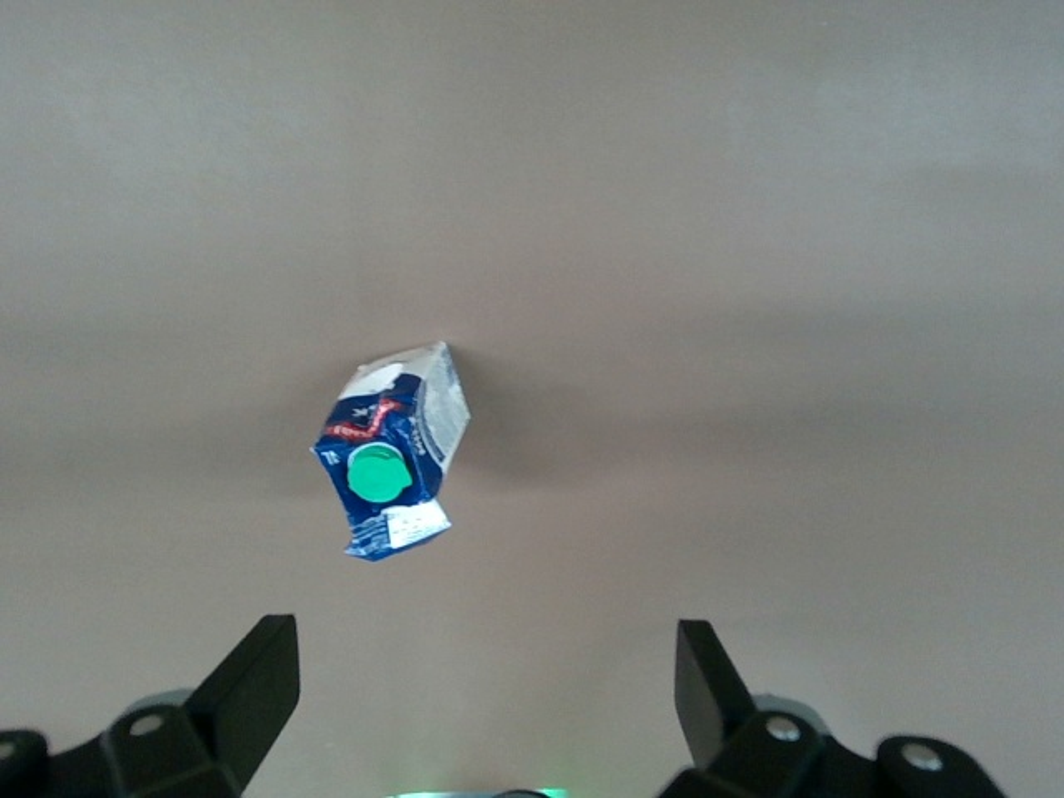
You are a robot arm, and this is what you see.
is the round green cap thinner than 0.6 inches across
No

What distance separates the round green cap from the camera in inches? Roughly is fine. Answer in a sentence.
Measured from the camera, the round green cap is 14 inches away.

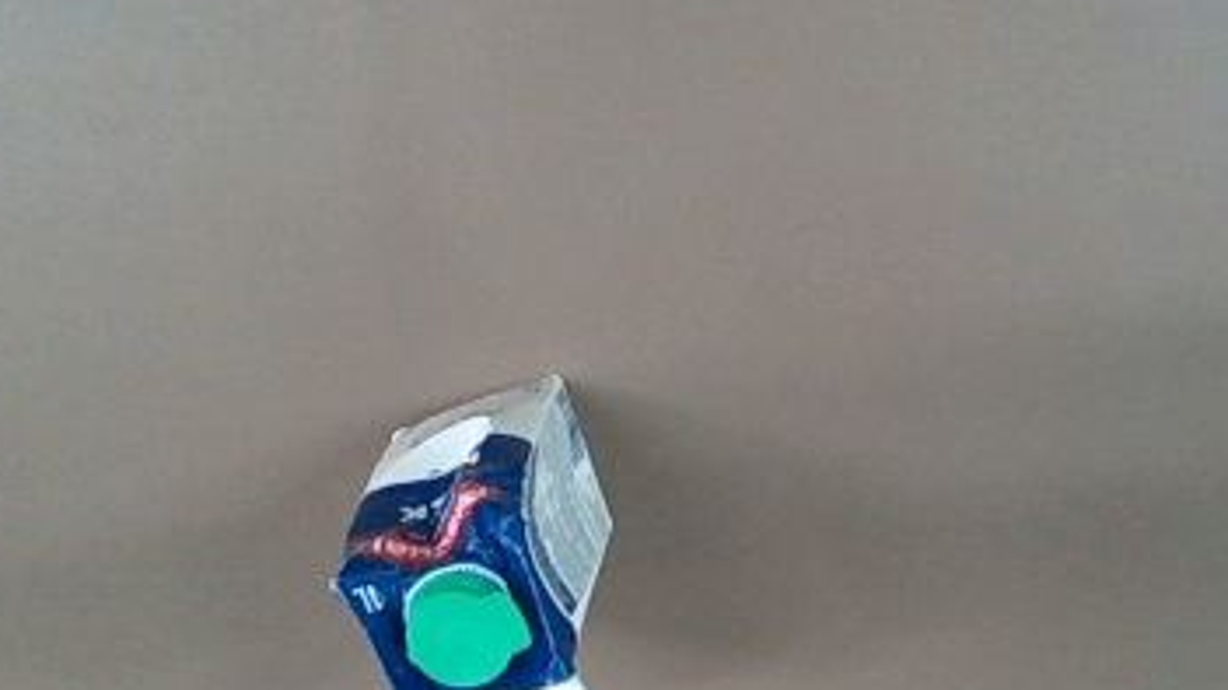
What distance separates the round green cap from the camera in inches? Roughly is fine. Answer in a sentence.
Measured from the camera, the round green cap is 15 inches away.

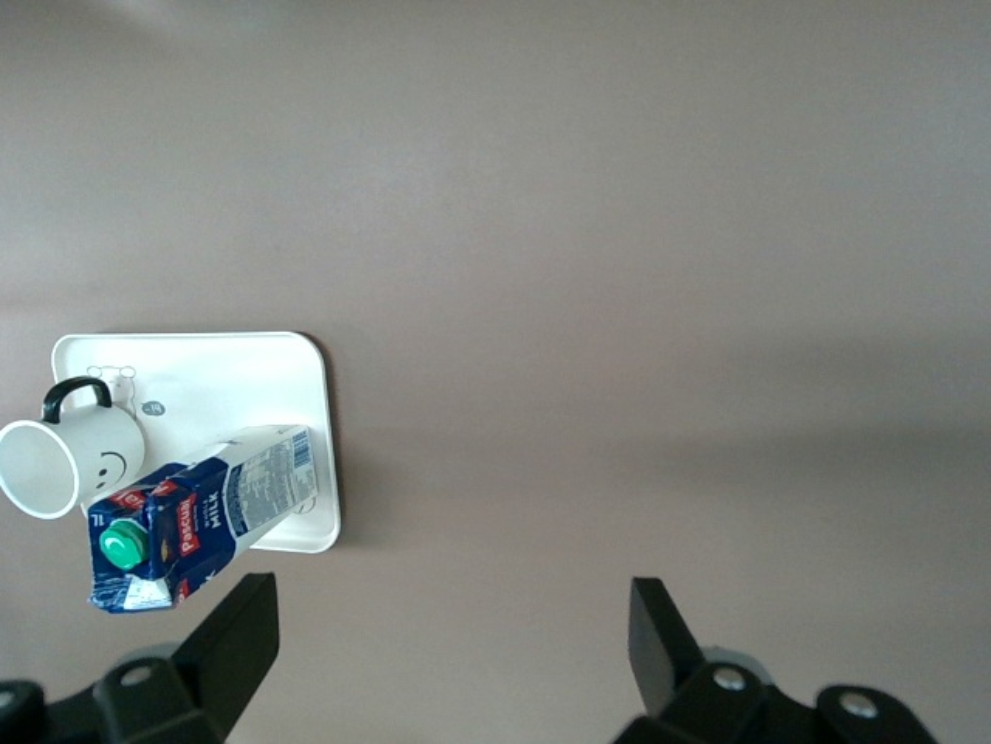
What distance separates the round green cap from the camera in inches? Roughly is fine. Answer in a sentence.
Measured from the camera, the round green cap is 15 inches away.

